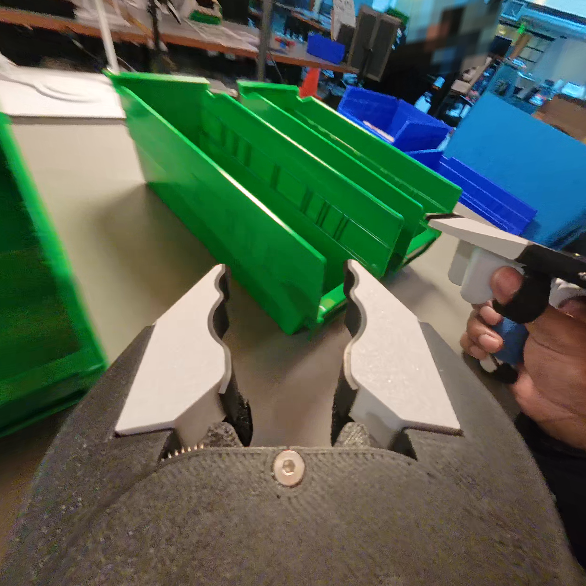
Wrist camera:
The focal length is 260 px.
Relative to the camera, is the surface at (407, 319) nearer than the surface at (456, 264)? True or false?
True.

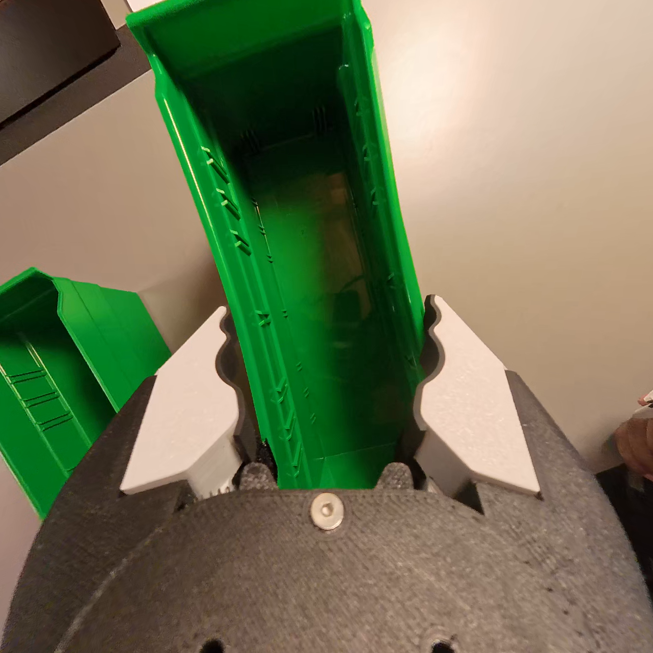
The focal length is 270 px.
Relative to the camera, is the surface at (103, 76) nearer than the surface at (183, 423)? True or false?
False.

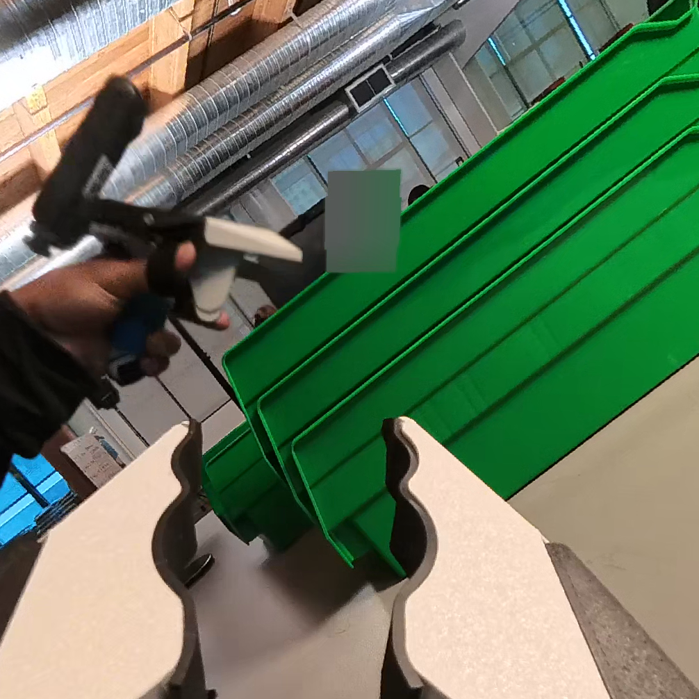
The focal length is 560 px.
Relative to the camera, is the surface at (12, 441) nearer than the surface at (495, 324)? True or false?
False.

